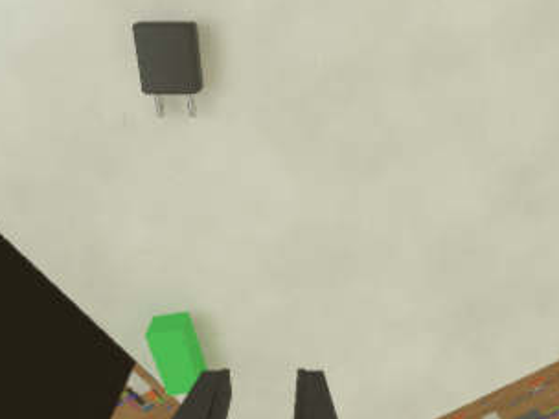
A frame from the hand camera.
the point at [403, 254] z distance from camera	14.0 in
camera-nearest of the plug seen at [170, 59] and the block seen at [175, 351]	The plug
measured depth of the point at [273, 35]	11.8 in
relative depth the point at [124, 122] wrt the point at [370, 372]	-3.0 in
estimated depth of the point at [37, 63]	12.4 in
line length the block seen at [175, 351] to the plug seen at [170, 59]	8.0 in
